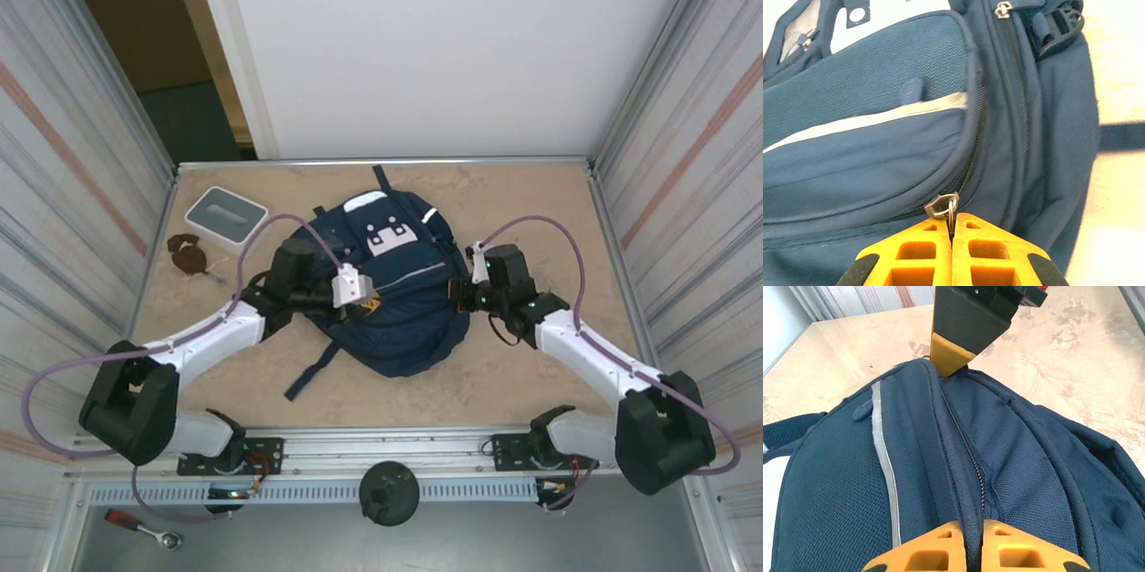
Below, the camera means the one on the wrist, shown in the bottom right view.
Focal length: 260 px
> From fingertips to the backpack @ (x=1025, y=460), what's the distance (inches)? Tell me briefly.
From the fingertips, the distance to the backpack @ (x=1025, y=460) comes to 2 inches.
